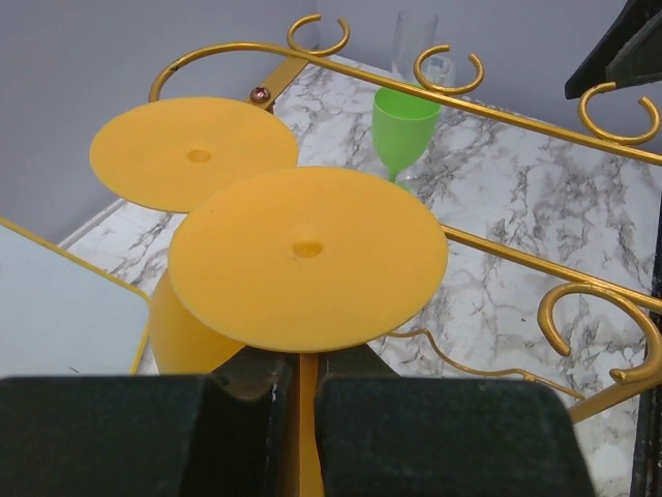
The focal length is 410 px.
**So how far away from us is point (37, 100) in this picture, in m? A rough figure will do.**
Around 0.45 meters.

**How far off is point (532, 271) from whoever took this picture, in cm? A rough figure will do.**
Around 54 centimeters.

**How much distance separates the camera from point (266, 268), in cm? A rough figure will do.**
Around 11 centimeters.

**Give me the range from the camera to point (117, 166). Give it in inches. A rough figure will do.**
Around 6 inches.

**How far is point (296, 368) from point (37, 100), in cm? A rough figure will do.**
Around 53 centimeters.

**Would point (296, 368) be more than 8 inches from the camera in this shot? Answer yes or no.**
No.

